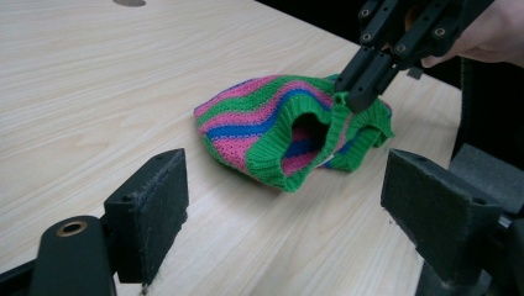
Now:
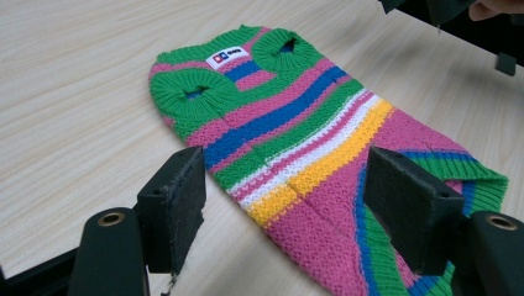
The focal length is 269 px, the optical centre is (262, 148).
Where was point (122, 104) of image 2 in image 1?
[132, 70]
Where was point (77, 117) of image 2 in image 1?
[101, 74]
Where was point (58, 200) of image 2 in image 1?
[88, 110]
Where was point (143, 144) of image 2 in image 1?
[144, 90]
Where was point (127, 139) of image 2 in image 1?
[134, 87]
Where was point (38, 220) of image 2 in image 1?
[75, 117]
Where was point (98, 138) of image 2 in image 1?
[114, 85]
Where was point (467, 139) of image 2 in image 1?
hidden
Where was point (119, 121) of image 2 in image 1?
[129, 78]
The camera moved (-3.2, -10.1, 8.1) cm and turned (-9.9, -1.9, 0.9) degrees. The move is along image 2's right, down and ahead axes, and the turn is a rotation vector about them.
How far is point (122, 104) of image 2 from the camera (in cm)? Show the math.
Same point in image 1: (132, 70)
Lens distortion: small
Corrected for the turn = (132, 70) rotated by (9.9, 1.9, -0.9) degrees = (133, 20)
Shift in y = 20 - 104 = -84 px
Pixels from centre = 20 - 148 = -128 px
Depth = (focal length * move down - pixels from centre * move ahead) / shift = (269 * (-10.1) - (-128) * 8.1) / (-84) = (-2716.9 - (-1036.8)) / (-84) = -1680.1 / (-84) = 20.0 cm
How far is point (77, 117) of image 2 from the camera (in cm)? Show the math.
Same point in image 1: (101, 74)
Lens distortion: small
Corrected for the turn = (101, 74) rotated by (9.9, 1.9, -0.9) degrees = (101, 26)
Shift in y = 26 - 117 = -91 px
Pixels from centre = 26 - 148 = -122 px
Depth = (focal length * move down - pixels from centre * move ahead) / shift = (269 * (-10.1) - (-122) * 8.1) / (-91) = (-2716.9 - (-988.2)) / (-91) = -1728.7 / (-91) = 19.0 cm
